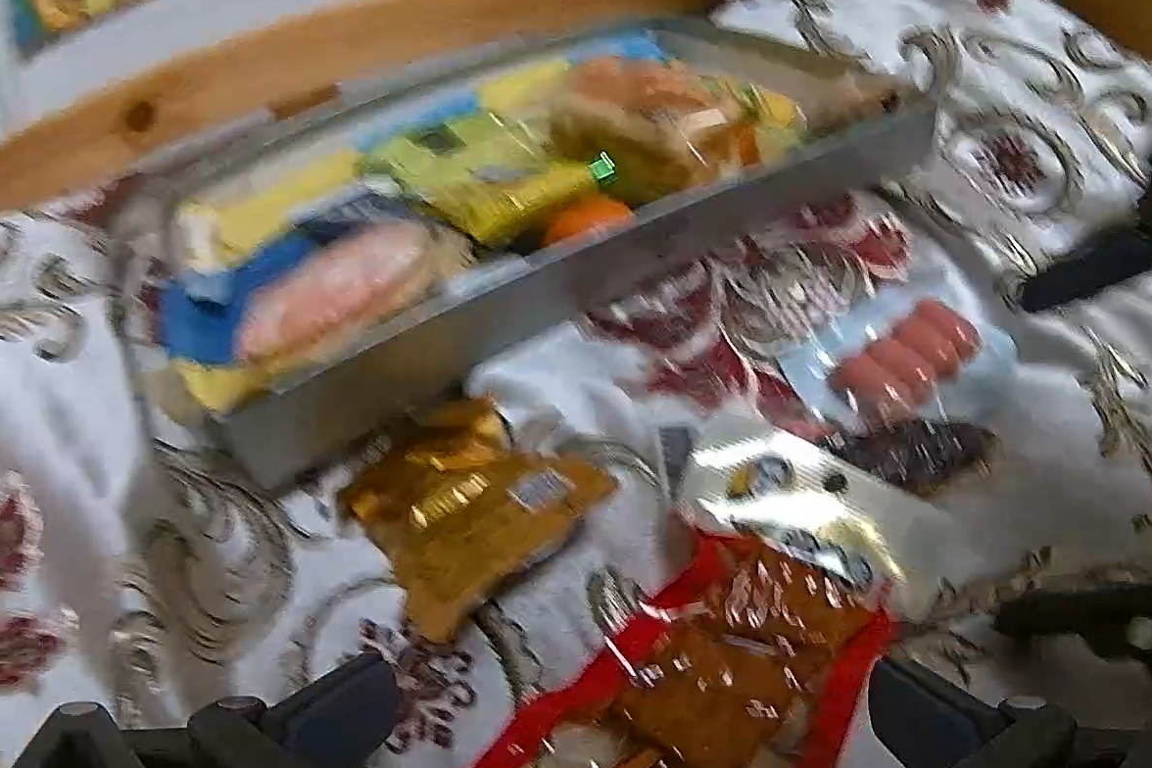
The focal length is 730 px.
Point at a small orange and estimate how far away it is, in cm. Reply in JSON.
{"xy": [594, 214], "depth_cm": 25.7}
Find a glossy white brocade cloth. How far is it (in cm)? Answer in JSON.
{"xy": [23, 567], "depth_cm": 15.6}
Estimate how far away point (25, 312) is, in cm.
21.6
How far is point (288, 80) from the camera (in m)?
0.37
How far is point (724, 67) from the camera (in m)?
0.41
